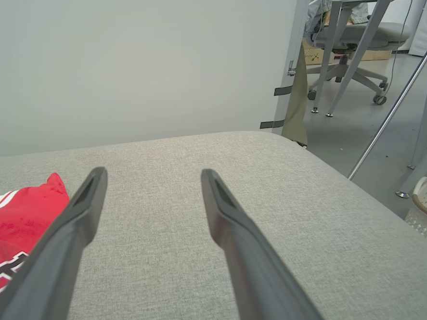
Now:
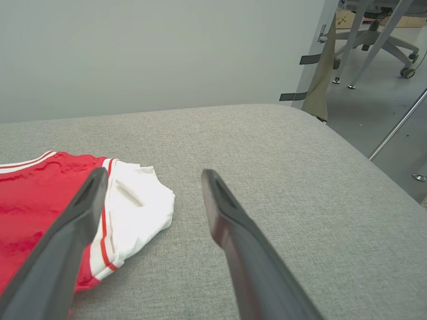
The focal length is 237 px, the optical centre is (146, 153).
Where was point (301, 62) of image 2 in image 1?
[275, 94]
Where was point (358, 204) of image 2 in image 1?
[331, 211]
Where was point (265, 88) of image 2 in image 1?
[245, 118]
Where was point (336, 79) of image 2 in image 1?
[314, 108]
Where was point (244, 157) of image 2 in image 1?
[226, 175]
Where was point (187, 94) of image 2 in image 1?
[174, 125]
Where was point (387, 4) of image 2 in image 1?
[352, 40]
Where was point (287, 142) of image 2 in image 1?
[264, 161]
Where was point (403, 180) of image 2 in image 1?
[388, 198]
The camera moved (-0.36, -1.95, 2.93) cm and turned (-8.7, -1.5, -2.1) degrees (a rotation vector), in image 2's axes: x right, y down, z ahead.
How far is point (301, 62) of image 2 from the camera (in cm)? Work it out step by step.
Same point in image 1: (275, 94)
Lens distortion: small
Without the rotation = (275, 94) rotated by (8.7, 1.5, 2.1) degrees = (293, 58)
Shift in x = 293 - 301 = -8 px, too small to triangulate
Estimated depth ≈ 54.5 cm
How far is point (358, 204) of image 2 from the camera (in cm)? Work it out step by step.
Same point in image 1: (331, 211)
Lens distortion: too large to triangulate
Estimated depth ≈ 24.4 cm
